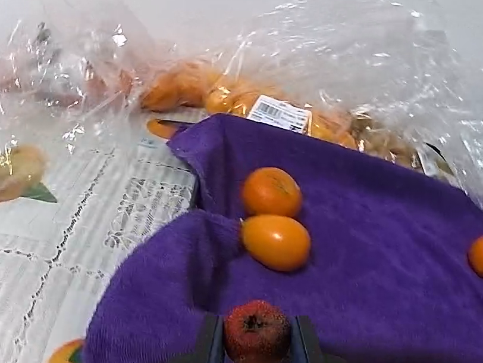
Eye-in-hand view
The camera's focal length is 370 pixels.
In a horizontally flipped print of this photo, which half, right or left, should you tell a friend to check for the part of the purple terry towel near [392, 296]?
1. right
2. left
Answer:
2
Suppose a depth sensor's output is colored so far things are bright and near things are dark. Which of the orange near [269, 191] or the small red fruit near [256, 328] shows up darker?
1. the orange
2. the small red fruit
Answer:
2
